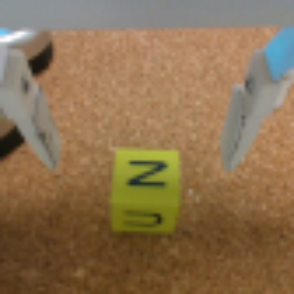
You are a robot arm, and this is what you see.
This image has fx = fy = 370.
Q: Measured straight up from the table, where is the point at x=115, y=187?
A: approx. 1.3 inches
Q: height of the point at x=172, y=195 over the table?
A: approx. 1.3 inches
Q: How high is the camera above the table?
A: approx. 7.7 inches
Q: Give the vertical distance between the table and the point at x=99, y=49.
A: approx. 0.0 inches
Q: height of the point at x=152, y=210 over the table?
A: approx. 1.0 inches
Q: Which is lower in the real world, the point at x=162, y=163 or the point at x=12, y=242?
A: the point at x=12, y=242
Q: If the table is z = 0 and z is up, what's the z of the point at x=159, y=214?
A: approx. 0.9 inches
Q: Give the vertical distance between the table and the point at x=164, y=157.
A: approx. 1.3 inches
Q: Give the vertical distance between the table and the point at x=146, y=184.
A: approx. 1.3 inches
